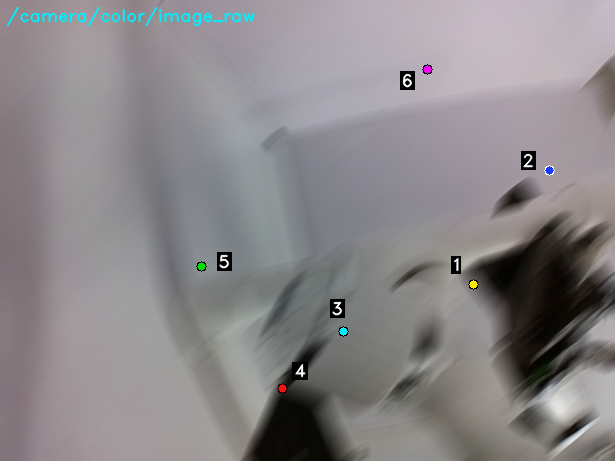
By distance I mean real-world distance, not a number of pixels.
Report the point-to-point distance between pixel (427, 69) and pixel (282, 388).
about 65.0 centimetres
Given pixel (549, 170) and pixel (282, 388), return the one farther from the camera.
pixel (549, 170)
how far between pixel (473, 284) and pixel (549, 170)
about 36.2 centimetres
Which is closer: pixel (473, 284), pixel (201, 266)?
pixel (201, 266)
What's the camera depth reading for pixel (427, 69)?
about 56.6 centimetres
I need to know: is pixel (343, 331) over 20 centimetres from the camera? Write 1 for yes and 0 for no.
0
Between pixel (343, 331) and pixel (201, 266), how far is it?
about 19.4 centimetres
